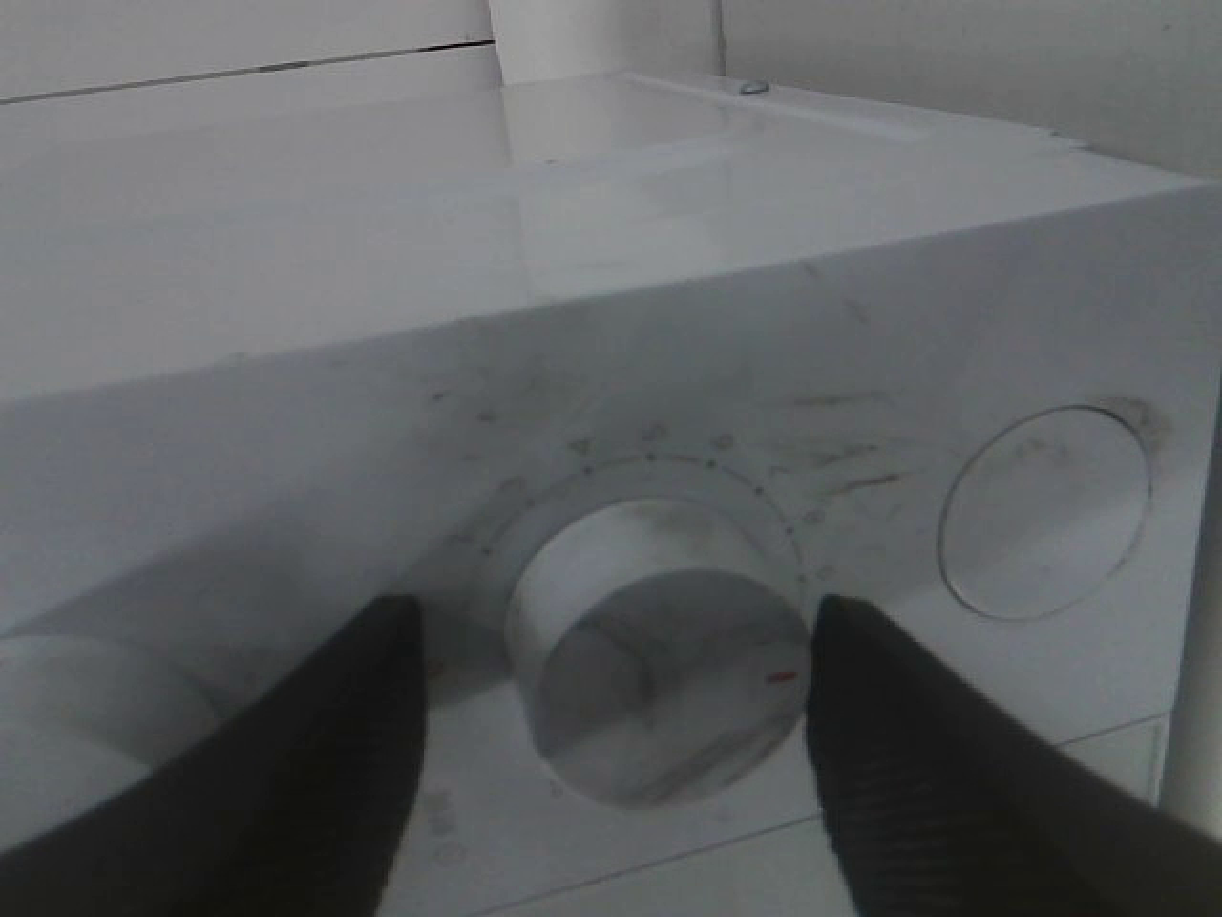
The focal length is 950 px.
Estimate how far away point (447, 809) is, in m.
0.136
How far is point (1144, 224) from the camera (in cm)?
12.9
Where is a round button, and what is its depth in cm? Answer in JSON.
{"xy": [1045, 511], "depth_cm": 14.2}
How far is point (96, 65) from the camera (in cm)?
69.3
